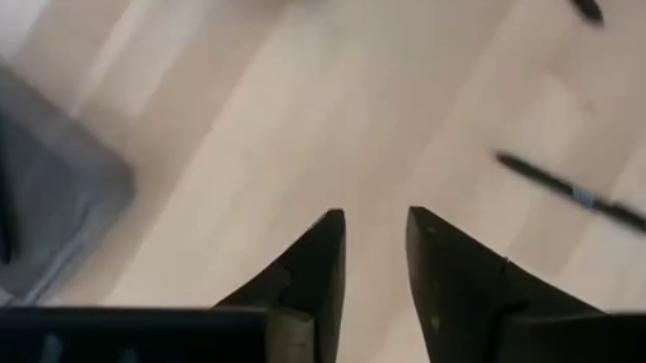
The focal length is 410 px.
[request] Which way should the end effector shift to line up with the grey bin near (6, 200), left or right?
[reply] left
[request] How far from the camera would you say the grey bin near (6, 200) is?
[reply] approx. 28.7 cm
